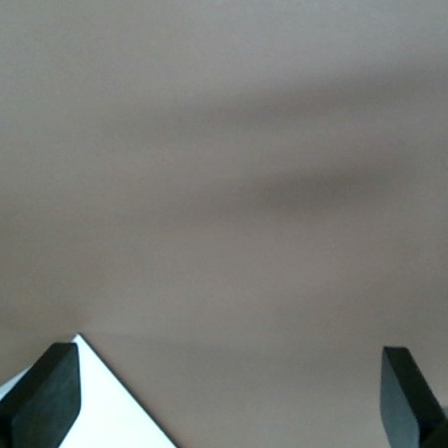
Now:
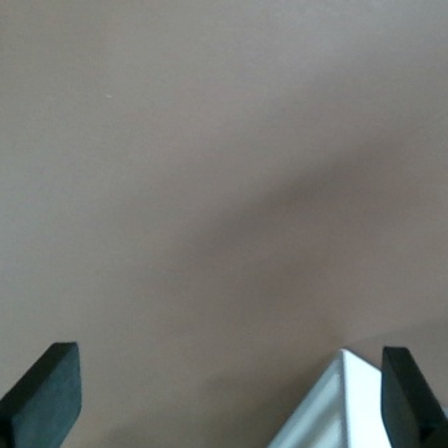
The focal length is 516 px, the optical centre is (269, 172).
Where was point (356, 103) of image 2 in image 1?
[149, 127]
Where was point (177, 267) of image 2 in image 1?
out of view
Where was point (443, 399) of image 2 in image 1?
[150, 403]
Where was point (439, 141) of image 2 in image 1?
[209, 188]
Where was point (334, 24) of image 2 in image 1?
[149, 51]
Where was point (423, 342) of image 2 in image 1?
[147, 351]
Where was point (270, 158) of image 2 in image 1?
[59, 146]
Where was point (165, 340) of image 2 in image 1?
out of view
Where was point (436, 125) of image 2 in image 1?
[211, 174]
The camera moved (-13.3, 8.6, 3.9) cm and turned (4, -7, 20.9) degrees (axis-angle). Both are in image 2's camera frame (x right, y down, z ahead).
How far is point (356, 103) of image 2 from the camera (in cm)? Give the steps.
Match in image 1: (149, 127)
Lens distortion: small
Without the rotation = (149, 127) rotated by (-4, 7, -20.9) degrees = (211, 196)
Disparity in x = 211 - 356 = -145 px
Pixels from centre = 211 - 269 = -58 px
Depth = (focal length * move right - pixels from centre * move ahead) / disparity = (516 * (-13.3) - (-58) * 3.9) / (-145) = (-6862.8 - (-226.2)) / (-145) = -6636.6 / (-145) = 45.8 cm
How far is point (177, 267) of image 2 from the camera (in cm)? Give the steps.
Match in image 1: out of view, so can't triangulate
Depth by eye ≈ 51.7 cm
